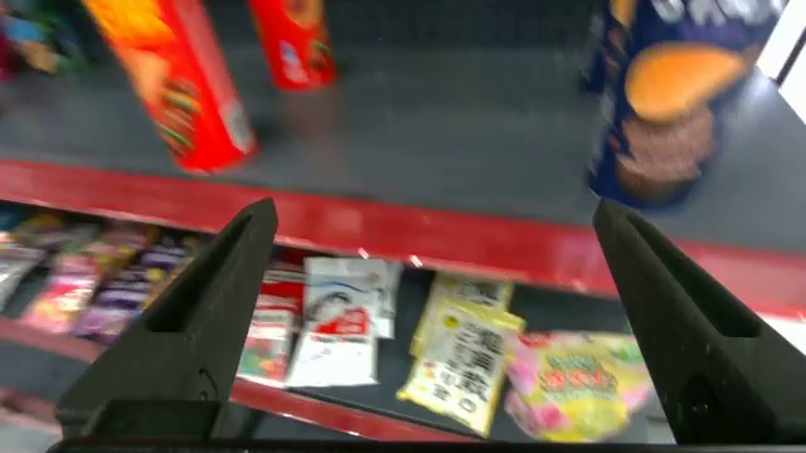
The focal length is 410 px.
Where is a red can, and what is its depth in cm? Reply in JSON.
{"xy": [290, 19], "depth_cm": 37.6}
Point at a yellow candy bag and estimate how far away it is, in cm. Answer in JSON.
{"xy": [455, 383], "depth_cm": 59.7}
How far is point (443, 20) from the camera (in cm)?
48.2
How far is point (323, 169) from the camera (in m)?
0.319
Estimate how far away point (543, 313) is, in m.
0.695
